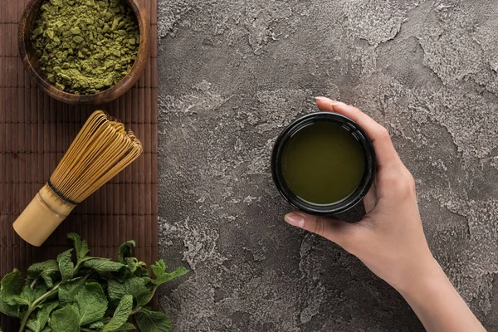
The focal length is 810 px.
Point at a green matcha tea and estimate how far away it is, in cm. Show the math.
Location: (323, 163)
Endpoints: (281, 170), (363, 155)
Size in pixels = √((363 - 281)² + (170 - 155)²) = 83 px
True size ≈ 6.0 cm
Depth = focal length · true size / size in pixels = 810 · 6.0 / 83 = 58.6 cm
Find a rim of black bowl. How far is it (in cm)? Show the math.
Location: (353, 195)
Endpoints: (274, 146), (372, 183)
Size in pixels = √((372 - 274)² + (183 - 146)²) = 105 px
True size ≈ 7.5 cm
Depth = focal length · true size / size in pixels = 810 · 7.5 / 105 = 57.9 cm
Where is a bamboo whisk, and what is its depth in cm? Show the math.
Location: (78, 175)
Endpoints: (21, 236), (123, 125)
Size in pixels = √((123 - 21)² + (236 - 125)²) = 151 px
True size ≈ 11.1 cm
Depth = focal length · true size / size in pixels = 810 · 11.1 / 151 = 59.5 cm
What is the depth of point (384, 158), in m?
0.59
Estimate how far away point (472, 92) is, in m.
0.65
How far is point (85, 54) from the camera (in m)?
0.59
